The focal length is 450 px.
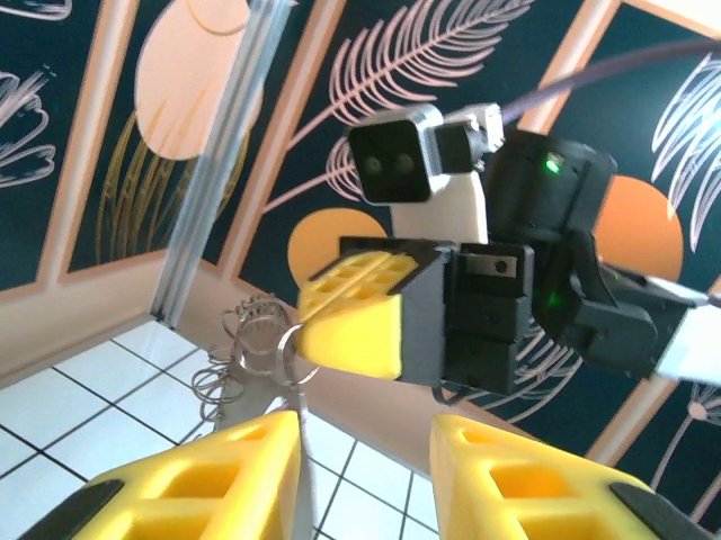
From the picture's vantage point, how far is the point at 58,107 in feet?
1.454

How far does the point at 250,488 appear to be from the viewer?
2.47 inches

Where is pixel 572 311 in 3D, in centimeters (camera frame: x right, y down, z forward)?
(12.6, 2.3, 26.0)

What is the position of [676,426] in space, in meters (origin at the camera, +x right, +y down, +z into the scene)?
(0.489, 0.238, 0.678)

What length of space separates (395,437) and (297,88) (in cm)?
60.4

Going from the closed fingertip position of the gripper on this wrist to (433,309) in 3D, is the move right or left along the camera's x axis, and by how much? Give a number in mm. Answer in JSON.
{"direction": "right", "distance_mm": 30}

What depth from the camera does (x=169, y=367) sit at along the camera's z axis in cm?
66.8

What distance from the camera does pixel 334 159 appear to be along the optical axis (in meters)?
0.710

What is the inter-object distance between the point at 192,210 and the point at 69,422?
37.5 centimetres

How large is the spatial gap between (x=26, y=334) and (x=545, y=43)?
78.2 cm

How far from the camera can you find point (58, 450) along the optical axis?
473 millimetres

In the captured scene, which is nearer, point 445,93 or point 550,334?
point 550,334

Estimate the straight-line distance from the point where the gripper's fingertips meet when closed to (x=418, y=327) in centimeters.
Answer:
8.9

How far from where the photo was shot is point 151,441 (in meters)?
0.535

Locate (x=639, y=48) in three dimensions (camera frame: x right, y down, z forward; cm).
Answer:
(37.3, -29.7, 58.5)

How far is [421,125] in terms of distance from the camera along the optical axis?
0.196 meters

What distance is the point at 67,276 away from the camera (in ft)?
1.871

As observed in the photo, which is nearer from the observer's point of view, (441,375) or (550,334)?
(441,375)

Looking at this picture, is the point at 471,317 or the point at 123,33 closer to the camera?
the point at 471,317

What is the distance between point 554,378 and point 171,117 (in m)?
0.693

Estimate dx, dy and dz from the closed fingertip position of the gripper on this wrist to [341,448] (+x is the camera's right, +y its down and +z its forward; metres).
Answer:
(-0.026, 0.232, 0.580)

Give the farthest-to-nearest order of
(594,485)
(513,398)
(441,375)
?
(513,398) > (441,375) > (594,485)

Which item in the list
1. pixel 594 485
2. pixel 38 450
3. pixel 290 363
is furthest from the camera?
pixel 38 450

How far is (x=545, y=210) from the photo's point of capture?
0.257 metres

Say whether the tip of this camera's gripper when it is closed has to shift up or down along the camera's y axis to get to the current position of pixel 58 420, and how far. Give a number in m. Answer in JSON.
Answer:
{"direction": "down", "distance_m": 0.135}

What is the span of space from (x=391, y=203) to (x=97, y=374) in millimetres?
546

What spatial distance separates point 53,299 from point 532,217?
586 mm
